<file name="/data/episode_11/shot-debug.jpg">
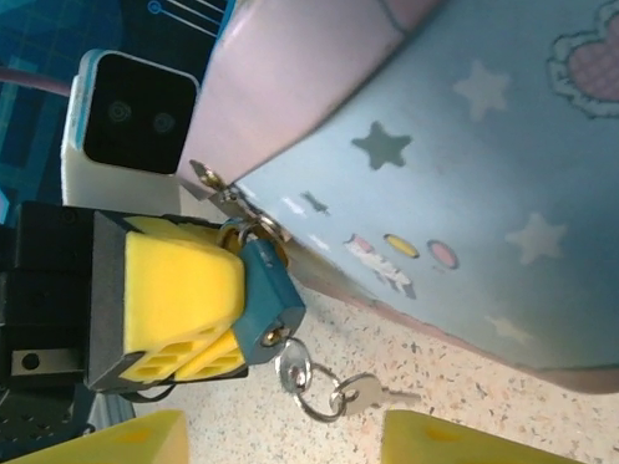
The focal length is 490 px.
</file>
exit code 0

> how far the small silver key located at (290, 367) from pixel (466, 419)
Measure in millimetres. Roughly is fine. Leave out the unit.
104
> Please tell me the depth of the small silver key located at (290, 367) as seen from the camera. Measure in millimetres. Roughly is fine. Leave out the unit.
122
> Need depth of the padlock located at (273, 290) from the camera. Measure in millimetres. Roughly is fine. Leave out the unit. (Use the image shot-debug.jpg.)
123
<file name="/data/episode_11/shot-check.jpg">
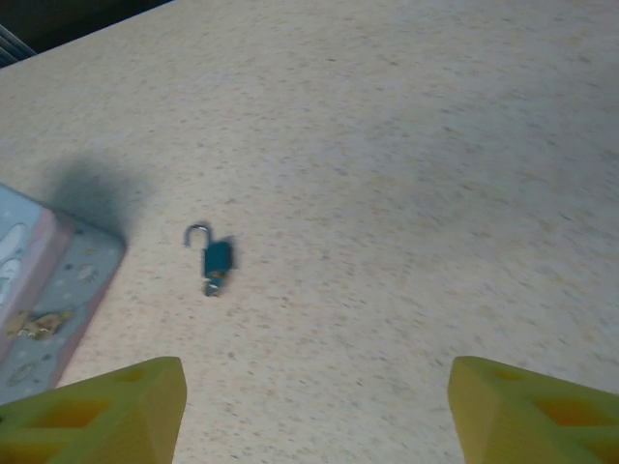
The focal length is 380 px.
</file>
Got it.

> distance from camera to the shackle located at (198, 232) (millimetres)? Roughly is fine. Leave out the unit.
331
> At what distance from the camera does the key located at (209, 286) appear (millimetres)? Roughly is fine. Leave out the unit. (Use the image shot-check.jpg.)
301
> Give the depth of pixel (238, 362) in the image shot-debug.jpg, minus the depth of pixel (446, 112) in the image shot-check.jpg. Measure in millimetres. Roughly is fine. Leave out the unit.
-124
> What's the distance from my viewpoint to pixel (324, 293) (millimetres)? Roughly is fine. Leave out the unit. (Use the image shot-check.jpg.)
276
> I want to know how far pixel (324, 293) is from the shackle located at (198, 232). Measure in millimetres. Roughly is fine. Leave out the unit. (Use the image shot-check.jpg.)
129
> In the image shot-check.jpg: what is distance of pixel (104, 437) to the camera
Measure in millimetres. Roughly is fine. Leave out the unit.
61
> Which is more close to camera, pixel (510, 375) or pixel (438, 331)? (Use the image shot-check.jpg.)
pixel (510, 375)
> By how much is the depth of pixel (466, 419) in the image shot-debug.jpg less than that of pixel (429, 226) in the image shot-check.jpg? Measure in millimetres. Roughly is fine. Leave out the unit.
74
